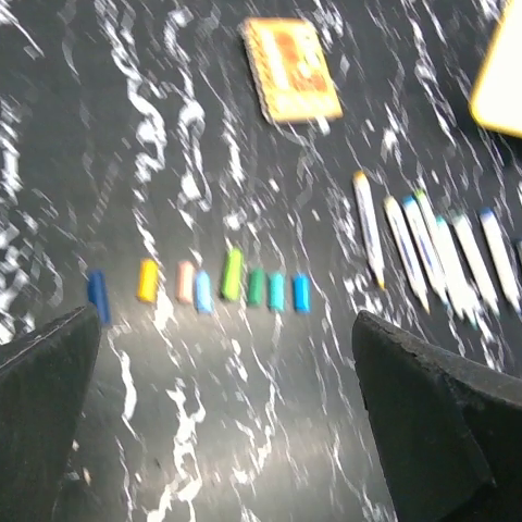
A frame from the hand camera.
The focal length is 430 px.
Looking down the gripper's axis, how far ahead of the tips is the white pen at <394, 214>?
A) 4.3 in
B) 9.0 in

B

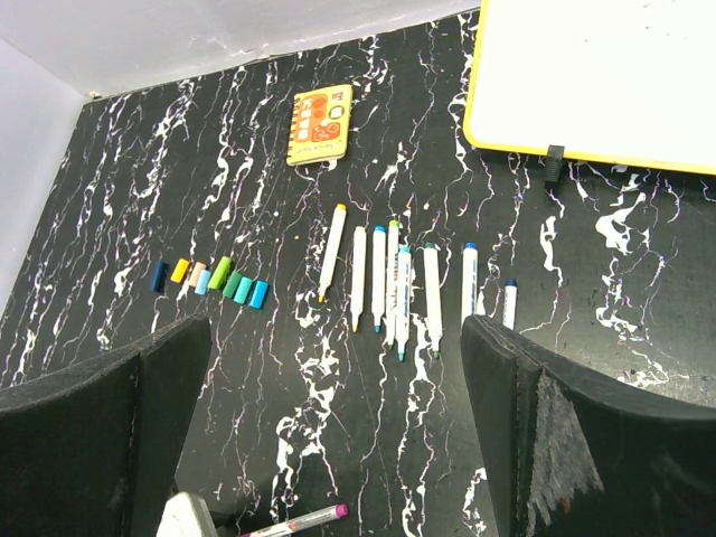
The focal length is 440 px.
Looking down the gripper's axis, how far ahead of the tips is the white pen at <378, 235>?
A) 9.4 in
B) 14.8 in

A

